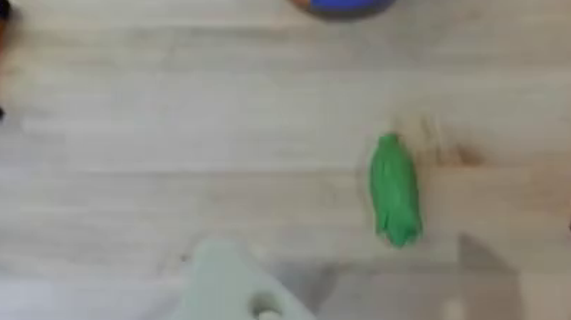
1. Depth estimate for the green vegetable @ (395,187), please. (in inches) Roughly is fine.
about 15 inches
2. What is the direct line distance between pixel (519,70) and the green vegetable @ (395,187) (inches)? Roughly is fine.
about 7 inches
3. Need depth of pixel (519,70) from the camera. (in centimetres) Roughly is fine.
about 45 centimetres
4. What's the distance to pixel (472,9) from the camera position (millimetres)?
about 469 millimetres
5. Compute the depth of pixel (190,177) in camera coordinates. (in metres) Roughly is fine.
about 0.45 metres
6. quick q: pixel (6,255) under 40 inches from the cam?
yes
